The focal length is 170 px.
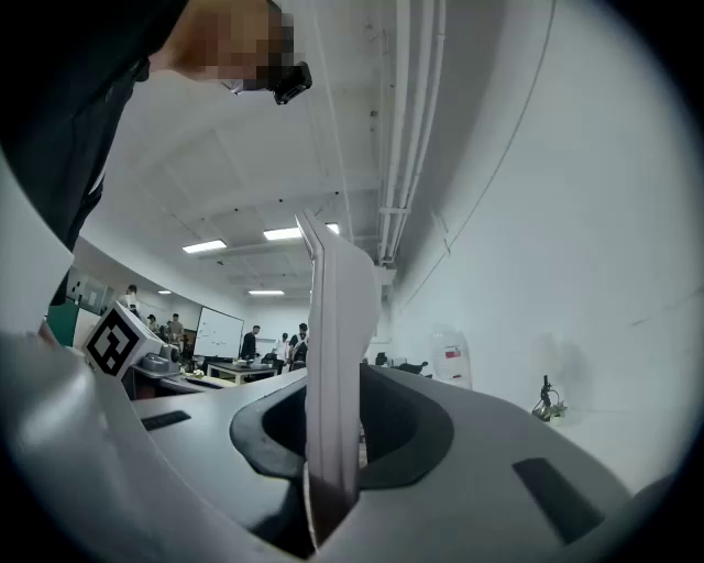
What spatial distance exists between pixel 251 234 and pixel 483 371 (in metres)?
4.515

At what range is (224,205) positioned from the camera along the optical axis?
2.667m

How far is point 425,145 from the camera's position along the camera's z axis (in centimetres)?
117.3

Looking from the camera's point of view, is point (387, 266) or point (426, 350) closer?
point (426, 350)

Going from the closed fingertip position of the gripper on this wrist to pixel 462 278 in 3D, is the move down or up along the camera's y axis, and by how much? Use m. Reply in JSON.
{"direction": "up", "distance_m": 0.068}

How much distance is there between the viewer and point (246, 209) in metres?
2.869

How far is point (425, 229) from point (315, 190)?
1895mm

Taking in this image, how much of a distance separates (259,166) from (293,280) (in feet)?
10.954

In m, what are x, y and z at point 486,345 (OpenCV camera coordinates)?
(1.021, 0.492, 0.997)

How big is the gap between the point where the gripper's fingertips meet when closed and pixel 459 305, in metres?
1.718

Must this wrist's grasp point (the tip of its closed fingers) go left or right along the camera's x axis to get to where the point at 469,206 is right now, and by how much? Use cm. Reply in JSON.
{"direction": "right", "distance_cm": 103.5}

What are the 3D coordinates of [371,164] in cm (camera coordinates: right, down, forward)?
(31.9, -181.5, 228.3)

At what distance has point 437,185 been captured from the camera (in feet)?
5.713

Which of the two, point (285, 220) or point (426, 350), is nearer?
point (426, 350)

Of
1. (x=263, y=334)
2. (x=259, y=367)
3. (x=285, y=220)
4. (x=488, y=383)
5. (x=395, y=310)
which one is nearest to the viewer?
(x=488, y=383)

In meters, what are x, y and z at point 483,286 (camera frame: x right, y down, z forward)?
(1.026, 0.047, 1.088)

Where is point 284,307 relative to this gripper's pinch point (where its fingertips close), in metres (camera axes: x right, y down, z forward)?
(-2.260, 0.869, 5.309)

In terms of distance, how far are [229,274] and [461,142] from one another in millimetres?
6237

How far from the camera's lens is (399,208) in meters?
1.904

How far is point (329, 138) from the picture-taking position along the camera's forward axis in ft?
6.271

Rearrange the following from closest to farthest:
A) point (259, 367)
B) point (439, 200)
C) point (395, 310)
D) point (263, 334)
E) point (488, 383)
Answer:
point (488, 383)
point (439, 200)
point (259, 367)
point (395, 310)
point (263, 334)

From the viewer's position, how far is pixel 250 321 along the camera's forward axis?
524.7 centimetres

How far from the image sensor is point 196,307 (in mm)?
2838

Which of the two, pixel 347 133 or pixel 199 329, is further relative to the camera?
pixel 199 329

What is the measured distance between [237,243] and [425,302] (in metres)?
4.429

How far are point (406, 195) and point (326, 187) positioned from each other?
1.464 metres

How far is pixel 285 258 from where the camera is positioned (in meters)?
4.246
